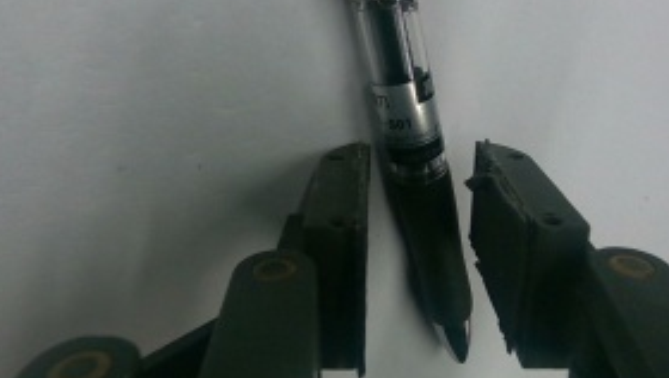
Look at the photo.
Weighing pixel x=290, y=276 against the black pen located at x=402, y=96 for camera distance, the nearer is pixel x=290, y=276.
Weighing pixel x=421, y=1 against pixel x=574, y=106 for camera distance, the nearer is pixel x=421, y=1.
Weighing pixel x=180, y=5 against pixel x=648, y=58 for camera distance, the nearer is pixel x=180, y=5.
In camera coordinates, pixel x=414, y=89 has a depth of nine centimetres.
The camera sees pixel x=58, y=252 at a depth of nine centimetres.
